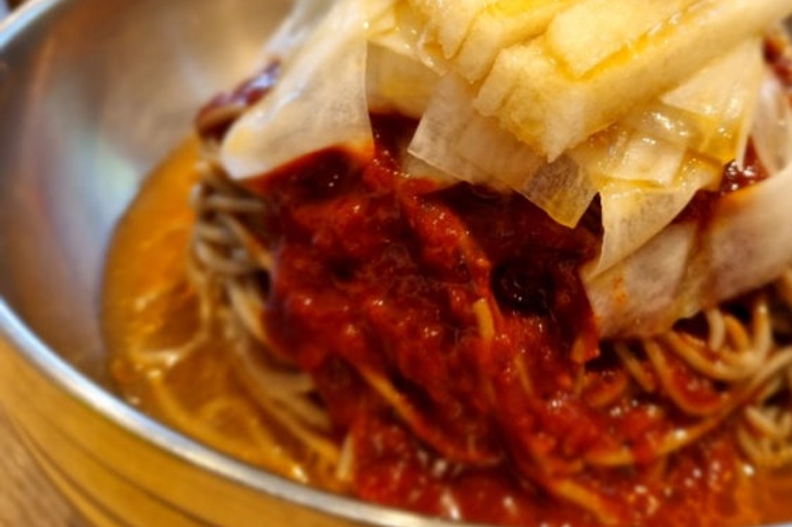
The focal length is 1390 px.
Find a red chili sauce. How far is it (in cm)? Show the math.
Pixel: (464, 378)
Edges: (261, 179), (722, 526)
Apparent span = √((722 - 261)² + (526 - 179)²) = 577 px
Real span ≈ 8.7 cm
Distance = focal length · real span / apparent span = 1390 · 8.7 / 577 = 21.0 cm
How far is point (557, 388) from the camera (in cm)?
20.6
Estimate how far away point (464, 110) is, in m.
0.198
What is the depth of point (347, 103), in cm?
20.7
